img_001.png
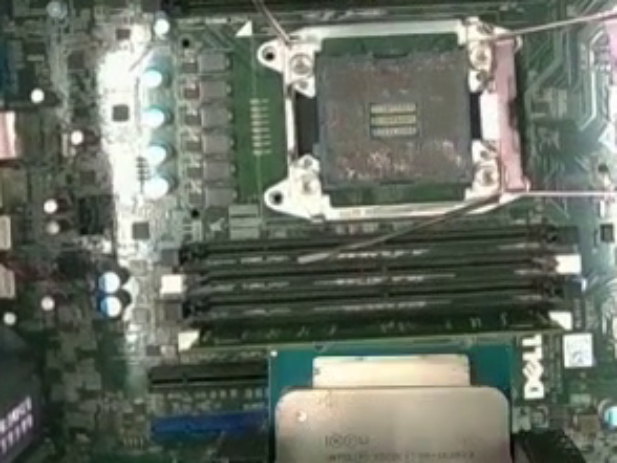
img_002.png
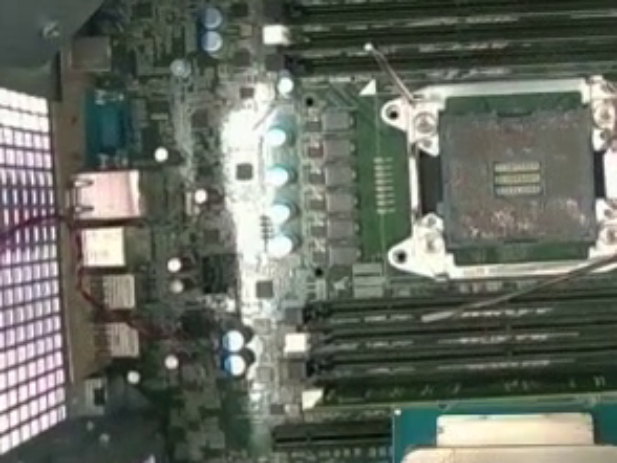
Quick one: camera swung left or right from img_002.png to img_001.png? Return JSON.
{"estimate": "right"}

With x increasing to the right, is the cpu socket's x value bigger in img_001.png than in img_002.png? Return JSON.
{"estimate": "no"}

